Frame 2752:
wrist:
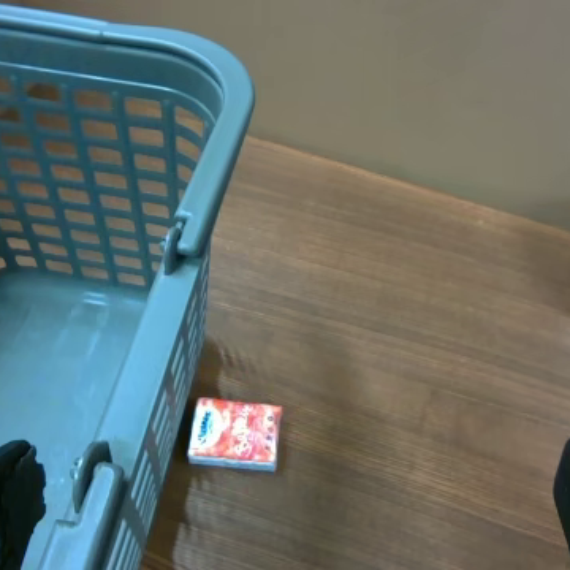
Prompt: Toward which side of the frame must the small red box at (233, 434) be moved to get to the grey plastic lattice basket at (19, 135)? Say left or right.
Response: left

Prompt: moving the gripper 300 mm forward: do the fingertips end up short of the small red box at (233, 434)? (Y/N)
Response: N

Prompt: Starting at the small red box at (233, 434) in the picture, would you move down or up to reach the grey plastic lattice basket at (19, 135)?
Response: up

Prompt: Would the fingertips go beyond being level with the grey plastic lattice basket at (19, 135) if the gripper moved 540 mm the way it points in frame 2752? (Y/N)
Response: Y

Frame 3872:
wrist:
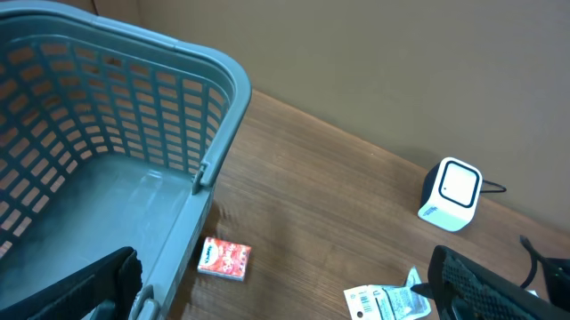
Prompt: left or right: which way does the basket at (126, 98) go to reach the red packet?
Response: right

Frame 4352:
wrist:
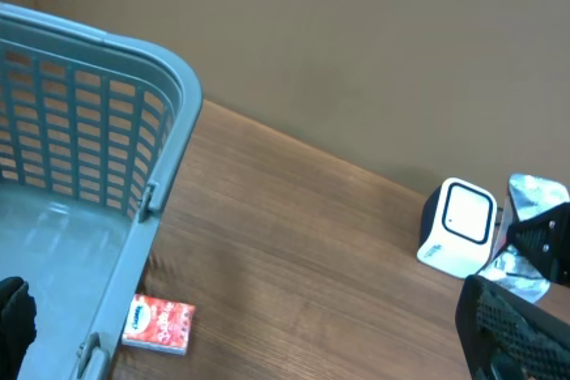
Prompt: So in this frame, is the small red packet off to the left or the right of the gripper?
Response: left

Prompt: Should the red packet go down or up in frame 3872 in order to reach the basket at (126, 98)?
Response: up

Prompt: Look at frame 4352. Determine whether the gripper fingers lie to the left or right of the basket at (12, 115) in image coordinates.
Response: right

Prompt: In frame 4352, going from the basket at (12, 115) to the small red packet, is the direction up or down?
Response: down

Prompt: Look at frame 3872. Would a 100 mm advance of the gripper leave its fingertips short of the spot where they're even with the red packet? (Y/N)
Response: Y

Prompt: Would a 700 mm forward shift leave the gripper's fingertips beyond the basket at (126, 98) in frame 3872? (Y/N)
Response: Y

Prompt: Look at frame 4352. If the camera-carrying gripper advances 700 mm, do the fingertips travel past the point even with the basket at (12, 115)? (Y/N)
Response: Y

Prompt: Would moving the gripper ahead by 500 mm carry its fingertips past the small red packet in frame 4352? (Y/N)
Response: Y

